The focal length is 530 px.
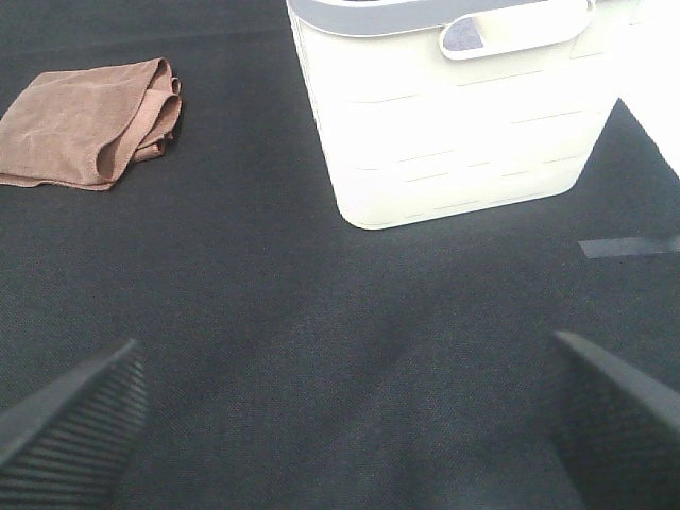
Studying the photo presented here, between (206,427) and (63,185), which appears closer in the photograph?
(206,427)

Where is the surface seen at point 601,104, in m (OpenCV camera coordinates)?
(0.185, -0.093, 0.378)

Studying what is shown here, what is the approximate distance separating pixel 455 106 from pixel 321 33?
103 millimetres

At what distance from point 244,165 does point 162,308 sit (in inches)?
6.51

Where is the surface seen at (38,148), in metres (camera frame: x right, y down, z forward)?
(-0.300, -0.088, 0.534)

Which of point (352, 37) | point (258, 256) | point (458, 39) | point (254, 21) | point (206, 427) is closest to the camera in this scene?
point (352, 37)

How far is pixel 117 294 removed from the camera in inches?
16.84

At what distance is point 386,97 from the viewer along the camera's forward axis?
0.333 m

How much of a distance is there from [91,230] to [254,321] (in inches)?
7.22

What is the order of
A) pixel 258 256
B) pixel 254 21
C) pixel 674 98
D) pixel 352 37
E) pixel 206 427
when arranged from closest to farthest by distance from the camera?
1. pixel 352 37
2. pixel 206 427
3. pixel 258 256
4. pixel 674 98
5. pixel 254 21

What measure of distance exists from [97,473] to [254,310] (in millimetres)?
323

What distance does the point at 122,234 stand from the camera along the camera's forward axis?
46.8cm

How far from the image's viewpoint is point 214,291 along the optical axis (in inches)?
16.69

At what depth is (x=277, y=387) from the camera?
37.0 centimetres

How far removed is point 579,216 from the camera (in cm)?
44.7

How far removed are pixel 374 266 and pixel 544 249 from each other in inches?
5.39

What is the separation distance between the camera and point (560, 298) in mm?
400

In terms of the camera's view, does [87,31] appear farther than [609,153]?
Yes

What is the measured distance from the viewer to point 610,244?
42.7 cm

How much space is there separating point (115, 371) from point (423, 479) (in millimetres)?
278

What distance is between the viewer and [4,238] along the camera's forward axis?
0.474 metres

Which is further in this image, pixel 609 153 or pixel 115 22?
pixel 115 22

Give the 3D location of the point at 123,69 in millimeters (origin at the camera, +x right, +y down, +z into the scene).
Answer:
(-247, -191, 613)
